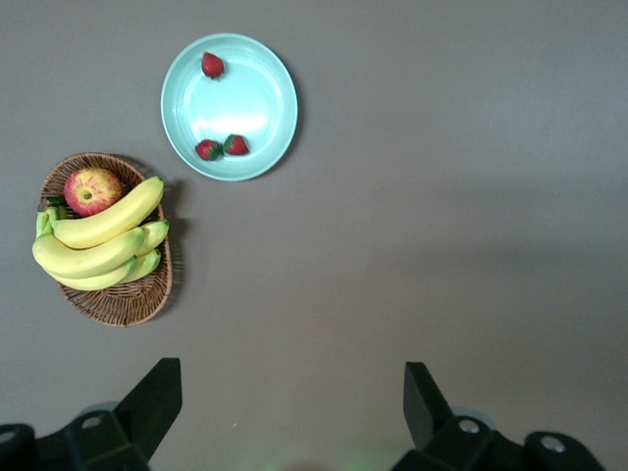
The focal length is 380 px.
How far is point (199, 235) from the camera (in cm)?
60.5
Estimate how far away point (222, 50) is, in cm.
53.2
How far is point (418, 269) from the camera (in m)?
0.583
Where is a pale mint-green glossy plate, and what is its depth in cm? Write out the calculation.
Location: (249, 102)
Opposite edges: (229, 33), (229, 180)
Span in the image = 180 - 33 = 147 px
Real span ≈ 19.8 cm
Distance = focal length × real span / span in the image = 380 × 19.8 / 147 = 51.2 cm
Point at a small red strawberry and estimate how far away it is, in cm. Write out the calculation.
Location: (208, 149)
Opposite edges: (195, 150), (222, 150)
Span in the image = 222 - 195 = 27 px
Real span ≈ 3.8 cm
Distance = focal length × real span / span in the image = 380 × 3.8 / 27 = 53.5 cm
